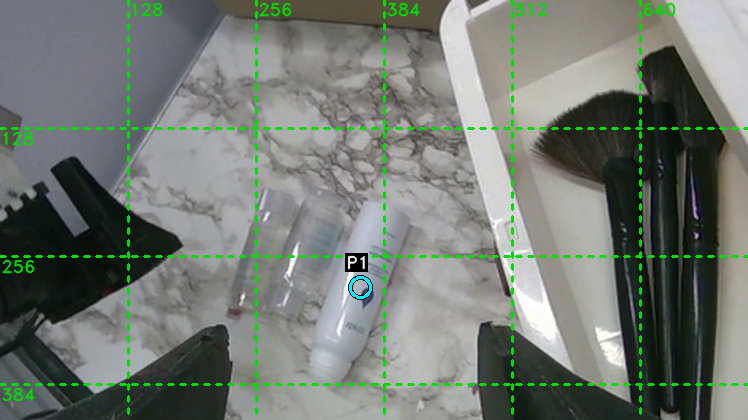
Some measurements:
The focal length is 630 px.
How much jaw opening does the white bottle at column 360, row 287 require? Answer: around 1.6 in
